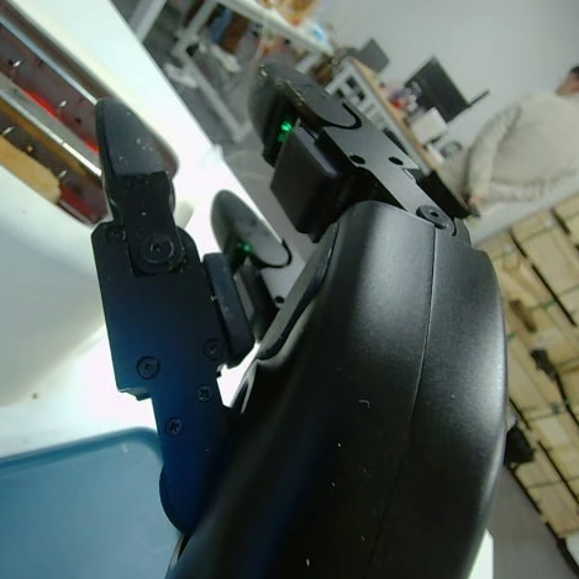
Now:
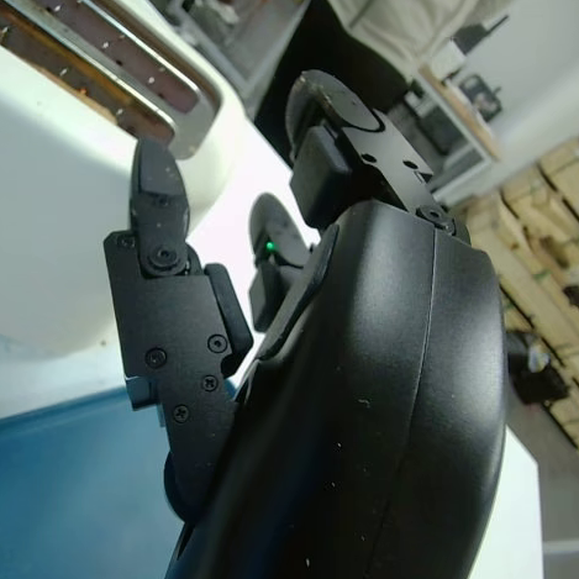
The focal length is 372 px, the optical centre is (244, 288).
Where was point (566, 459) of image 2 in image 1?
[529, 524]
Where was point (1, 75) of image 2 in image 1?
out of view
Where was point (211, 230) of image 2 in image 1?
hidden
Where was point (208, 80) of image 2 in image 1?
[167, 148]
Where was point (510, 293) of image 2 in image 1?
hidden
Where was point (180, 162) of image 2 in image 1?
hidden
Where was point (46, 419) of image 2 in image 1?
out of view
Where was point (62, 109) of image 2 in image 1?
out of view
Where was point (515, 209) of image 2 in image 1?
hidden
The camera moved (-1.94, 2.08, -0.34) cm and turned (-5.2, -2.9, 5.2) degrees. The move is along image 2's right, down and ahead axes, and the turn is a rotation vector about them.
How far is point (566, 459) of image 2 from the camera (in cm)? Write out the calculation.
Same point in image 1: (529, 524)
Lens distortion: too large to triangulate
Depth ≈ 274.4 cm
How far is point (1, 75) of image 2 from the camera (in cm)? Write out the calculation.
Same point in image 1: out of view, so can't triangulate
Depth ≈ 11.3 cm
